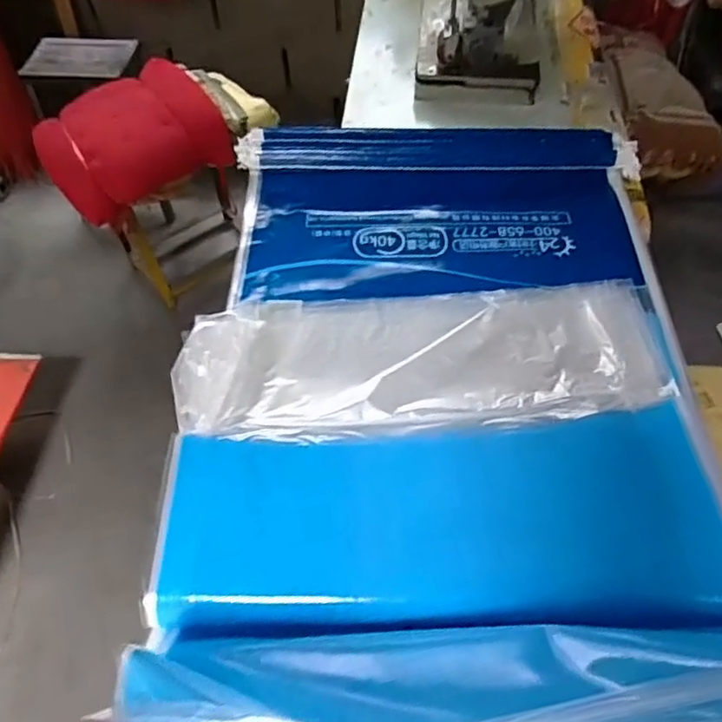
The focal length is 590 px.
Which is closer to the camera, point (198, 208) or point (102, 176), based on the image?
point (102, 176)

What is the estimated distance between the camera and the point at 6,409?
1467 millimetres

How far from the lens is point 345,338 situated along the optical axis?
2.601 feet

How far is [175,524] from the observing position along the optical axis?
2.041ft

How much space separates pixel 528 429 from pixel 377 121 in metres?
0.818

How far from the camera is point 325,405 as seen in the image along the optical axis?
0.735 metres

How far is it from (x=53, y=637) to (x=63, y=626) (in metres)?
0.028

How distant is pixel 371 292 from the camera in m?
0.856

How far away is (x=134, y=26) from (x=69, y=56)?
0.392 meters

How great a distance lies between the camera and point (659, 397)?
27.42 inches

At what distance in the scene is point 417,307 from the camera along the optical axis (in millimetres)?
817

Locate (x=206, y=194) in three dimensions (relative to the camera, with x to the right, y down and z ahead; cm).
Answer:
(-53.3, -57.5, 204.9)

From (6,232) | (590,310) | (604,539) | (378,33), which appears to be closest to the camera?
(604,539)

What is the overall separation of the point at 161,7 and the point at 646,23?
62.22 inches

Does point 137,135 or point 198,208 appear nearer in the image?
point 137,135

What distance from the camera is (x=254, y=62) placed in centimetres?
217.0

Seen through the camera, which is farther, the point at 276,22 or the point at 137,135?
the point at 276,22

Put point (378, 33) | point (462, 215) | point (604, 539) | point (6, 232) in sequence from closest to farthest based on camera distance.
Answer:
point (604, 539) < point (462, 215) < point (378, 33) < point (6, 232)

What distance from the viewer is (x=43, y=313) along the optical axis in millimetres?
2056

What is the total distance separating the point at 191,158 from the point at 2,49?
3.793 ft

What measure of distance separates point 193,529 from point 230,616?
96 millimetres

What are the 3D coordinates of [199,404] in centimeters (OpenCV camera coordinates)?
(-19.5, 5.3, 71.5)

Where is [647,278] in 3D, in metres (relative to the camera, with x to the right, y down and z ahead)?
(0.414, -0.120, 0.855)
